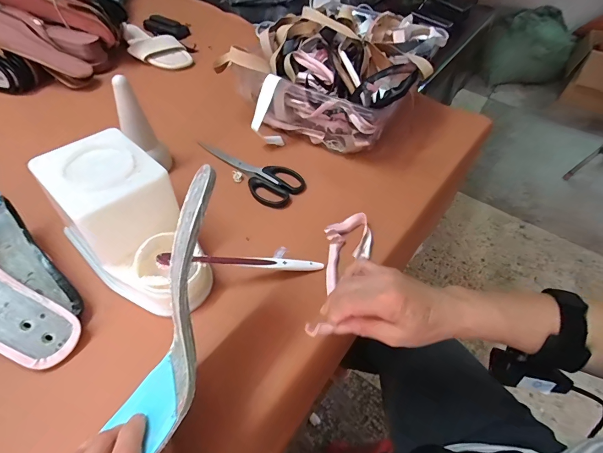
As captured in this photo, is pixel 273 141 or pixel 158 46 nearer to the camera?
pixel 273 141

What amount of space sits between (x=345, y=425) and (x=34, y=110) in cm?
108.3

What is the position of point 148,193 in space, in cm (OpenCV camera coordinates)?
(-15.9, -3.4, 36.0)

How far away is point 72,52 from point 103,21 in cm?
8.2

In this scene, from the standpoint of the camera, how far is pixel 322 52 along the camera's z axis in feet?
1.861

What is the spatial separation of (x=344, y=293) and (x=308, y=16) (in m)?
0.490

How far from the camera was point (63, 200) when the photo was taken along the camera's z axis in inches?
12.92

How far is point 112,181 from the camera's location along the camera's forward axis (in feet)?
1.149

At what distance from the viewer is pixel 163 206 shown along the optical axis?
37.7 cm

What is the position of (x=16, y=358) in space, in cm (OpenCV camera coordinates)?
(-25.9, 12.0, 31.6)

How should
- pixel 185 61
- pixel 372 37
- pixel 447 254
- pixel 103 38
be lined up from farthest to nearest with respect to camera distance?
pixel 447 254, pixel 185 61, pixel 103 38, pixel 372 37

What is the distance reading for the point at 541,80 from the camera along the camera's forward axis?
6.098ft

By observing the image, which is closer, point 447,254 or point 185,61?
point 185,61

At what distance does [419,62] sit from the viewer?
1.691 feet

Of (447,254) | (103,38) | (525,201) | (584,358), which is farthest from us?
(525,201)

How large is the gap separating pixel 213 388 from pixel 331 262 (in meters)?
0.189

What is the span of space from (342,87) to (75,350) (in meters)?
0.475

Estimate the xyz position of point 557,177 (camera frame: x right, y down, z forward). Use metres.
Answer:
(1.195, -0.228, 1.622)

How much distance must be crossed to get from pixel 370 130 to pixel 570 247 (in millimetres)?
1381

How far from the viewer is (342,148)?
1.884 feet

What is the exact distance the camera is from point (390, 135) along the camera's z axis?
0.583 meters

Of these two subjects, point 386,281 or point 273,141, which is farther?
point 273,141

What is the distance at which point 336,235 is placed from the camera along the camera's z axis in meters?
0.451
